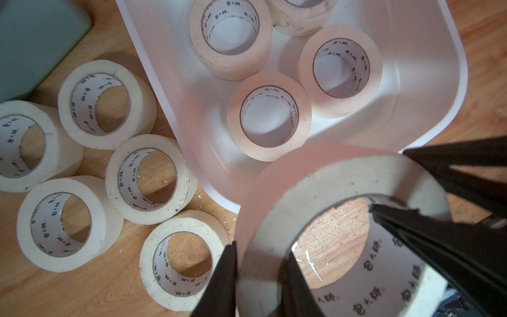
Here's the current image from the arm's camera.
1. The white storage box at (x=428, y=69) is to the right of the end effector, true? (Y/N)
Y
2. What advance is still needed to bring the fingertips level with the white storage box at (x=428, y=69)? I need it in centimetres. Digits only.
17.6
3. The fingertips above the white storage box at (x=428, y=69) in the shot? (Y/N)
N
